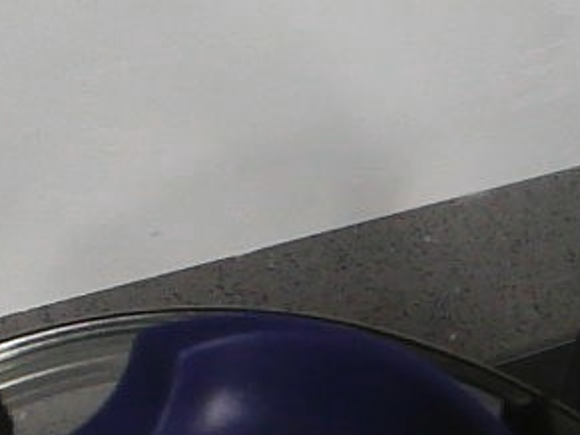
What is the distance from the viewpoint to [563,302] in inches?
18.12

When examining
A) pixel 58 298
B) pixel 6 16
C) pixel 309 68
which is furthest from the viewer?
pixel 58 298

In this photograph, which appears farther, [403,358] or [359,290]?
[359,290]

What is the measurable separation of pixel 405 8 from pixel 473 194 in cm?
13.7

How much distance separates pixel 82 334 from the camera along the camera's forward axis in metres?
0.21

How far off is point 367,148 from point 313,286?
6.9 centimetres

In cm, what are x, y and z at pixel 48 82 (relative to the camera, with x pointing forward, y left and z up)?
(35.8, 8.9, 5.0)

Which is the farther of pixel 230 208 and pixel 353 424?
pixel 230 208

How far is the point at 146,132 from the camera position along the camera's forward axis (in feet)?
1.29

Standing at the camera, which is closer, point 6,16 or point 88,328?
point 88,328

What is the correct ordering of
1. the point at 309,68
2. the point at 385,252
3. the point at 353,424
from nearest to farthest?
the point at 353,424 < the point at 309,68 < the point at 385,252

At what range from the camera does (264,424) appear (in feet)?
0.35

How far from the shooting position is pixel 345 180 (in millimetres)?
464

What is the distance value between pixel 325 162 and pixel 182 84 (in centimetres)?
9.2

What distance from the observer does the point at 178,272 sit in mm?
456

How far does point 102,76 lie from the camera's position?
1.200ft

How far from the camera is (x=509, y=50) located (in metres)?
0.45

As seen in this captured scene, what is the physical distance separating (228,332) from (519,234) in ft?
1.30

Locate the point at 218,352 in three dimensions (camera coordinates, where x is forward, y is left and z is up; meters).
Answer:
(0.111, 0.008, -0.015)

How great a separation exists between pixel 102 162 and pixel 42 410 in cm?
22.3

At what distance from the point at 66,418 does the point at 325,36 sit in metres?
0.28

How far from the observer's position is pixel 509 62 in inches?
17.97

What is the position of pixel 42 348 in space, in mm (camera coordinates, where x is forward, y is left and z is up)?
(206, 52, -27)
